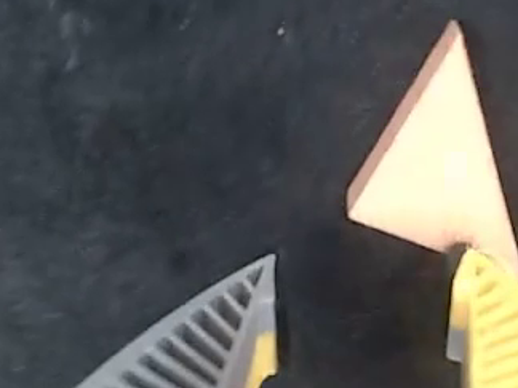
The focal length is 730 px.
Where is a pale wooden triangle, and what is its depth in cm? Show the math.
Position in the image: (437, 162)
Opposite edges: (351, 184), (490, 149)
Size in the image = √((490 − 351)² + (184 − 149)²) = 143 px
True size ≈ 2.4 cm
Distance = focal length × true size ÷ size in the image = 730 × 2.4 ÷ 143 = 12.3 cm
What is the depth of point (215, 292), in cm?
11.5
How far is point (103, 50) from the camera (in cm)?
11.3
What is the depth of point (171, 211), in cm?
12.7
